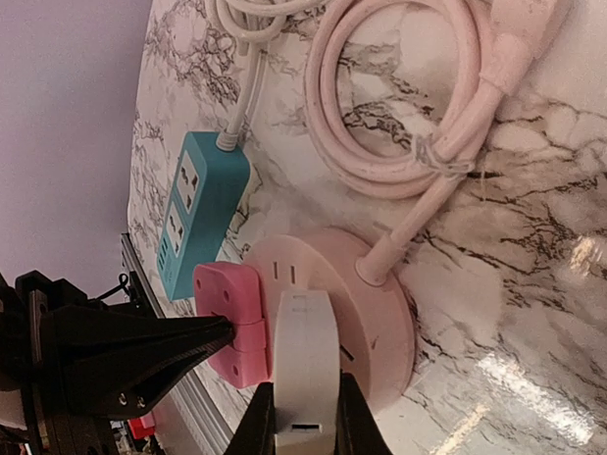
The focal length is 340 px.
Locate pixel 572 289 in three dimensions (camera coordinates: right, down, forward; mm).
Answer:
(84, 20, 82)

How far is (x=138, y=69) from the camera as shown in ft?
1.64

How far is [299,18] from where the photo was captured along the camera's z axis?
0.17m

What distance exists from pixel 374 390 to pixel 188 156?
0.18 metres

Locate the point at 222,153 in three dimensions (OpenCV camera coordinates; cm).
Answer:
(-5.2, -4.8, 21.1)

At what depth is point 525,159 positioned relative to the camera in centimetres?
9.1

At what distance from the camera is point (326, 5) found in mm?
148

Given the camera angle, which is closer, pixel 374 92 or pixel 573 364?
pixel 573 364

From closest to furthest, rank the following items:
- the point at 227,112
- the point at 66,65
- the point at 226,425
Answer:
the point at 227,112 → the point at 226,425 → the point at 66,65

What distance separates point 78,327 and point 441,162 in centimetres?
15.6

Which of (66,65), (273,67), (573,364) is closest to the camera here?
(573,364)

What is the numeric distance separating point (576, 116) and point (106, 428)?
0.22m

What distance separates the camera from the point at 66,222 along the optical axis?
556 millimetres

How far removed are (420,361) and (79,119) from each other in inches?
24.15

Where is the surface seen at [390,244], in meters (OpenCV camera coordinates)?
(0.032, 0.006, 0.121)

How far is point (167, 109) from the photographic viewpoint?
0.35 metres

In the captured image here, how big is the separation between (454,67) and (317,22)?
0.09 metres

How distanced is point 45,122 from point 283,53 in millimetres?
516

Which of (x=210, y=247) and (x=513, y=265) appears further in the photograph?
(x=210, y=247)

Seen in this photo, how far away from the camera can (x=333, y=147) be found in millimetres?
145

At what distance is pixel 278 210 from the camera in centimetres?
19.7

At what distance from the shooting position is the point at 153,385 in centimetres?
14.8

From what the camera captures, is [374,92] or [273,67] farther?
[273,67]
